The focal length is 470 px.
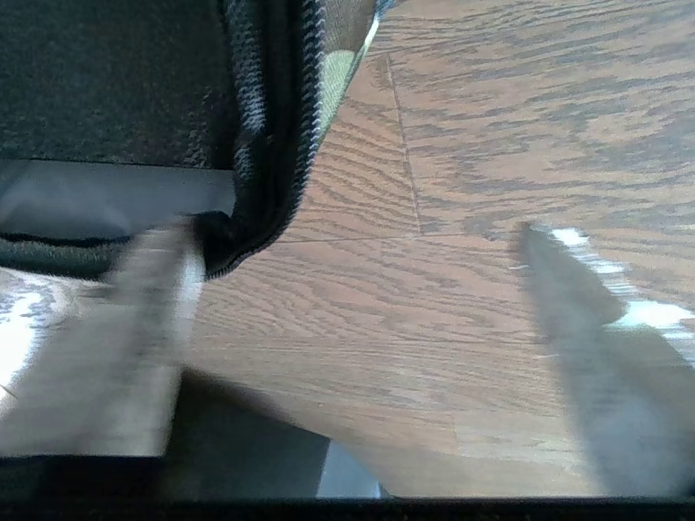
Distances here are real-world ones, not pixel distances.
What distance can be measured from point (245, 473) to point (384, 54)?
0.416 meters

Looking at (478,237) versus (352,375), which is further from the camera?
(352,375)

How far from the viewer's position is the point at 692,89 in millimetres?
224

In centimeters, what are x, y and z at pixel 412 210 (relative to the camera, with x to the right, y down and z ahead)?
(4.1, -3.3, 30.6)

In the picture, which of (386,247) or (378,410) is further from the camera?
(378,410)

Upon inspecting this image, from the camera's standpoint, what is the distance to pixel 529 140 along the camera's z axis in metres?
0.256

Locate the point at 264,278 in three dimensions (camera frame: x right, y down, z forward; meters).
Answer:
(-0.071, 0.016, 0.388)

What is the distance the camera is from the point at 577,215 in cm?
28.7

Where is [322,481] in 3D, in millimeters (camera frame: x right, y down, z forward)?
(-27, 234, 486)

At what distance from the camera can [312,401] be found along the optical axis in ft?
1.817

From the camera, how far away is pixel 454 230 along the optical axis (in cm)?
31.3

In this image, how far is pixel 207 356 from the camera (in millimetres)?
514

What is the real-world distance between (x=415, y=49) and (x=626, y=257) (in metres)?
0.192

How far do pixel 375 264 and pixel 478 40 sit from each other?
0.568 ft

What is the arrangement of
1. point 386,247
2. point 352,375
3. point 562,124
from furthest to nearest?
point 352,375, point 386,247, point 562,124

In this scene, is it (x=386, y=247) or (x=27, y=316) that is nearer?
(x=386, y=247)

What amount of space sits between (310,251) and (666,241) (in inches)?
9.09

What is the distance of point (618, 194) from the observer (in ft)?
0.890

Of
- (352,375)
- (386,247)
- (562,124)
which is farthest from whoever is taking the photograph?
(352,375)

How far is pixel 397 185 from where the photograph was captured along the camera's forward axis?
0.294 meters

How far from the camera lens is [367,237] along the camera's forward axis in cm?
33.3

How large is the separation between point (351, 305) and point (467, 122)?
7.48 inches

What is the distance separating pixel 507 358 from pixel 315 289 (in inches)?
7.06
